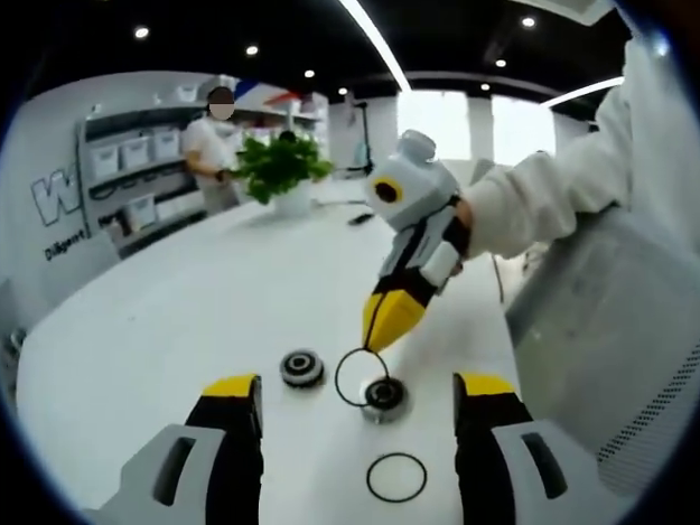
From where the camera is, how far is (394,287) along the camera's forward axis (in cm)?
18.3

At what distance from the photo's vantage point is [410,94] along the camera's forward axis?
411.1 centimetres

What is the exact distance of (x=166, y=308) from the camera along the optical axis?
0.33 metres

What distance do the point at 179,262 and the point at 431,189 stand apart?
640 mm

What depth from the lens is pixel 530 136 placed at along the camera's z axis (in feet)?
11.39

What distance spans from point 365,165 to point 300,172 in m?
1.52

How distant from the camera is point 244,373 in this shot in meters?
0.22

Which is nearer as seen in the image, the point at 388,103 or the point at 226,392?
the point at 226,392

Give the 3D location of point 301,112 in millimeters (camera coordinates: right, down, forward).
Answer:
(-836, -2580, 3453)

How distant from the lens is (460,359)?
0.707 feet

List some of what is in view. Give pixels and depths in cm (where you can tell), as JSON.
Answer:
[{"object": "potted plant", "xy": [279, 170], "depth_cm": 71.1}, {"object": "thin black rubber ring", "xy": [339, 383]}]

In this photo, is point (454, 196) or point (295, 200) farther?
point (295, 200)

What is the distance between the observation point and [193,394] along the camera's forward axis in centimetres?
18.4

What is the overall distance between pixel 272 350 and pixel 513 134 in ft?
18.68

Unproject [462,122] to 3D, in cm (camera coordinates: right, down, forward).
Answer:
(235.1, -298.0, 400.7)

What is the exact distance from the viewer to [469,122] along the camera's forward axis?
12.998 ft

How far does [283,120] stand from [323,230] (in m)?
3.43

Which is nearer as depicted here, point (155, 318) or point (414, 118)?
point (155, 318)
